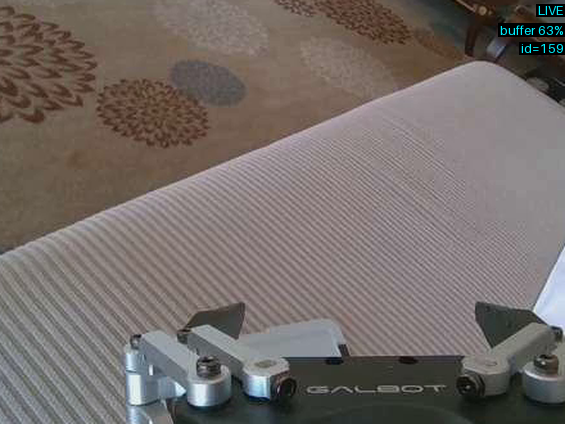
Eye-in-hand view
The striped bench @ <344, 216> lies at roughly 69.7 cm from the camera.
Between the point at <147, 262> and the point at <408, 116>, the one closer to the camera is the point at <147, 262>.
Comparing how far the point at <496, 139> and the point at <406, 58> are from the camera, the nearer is the point at <496, 139>.
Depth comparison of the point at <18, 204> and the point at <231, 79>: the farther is the point at <231, 79>.
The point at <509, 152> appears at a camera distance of 100.2 cm.
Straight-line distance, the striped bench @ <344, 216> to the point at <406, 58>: 186.8 cm.
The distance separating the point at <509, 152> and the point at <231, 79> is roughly 99.8 cm.
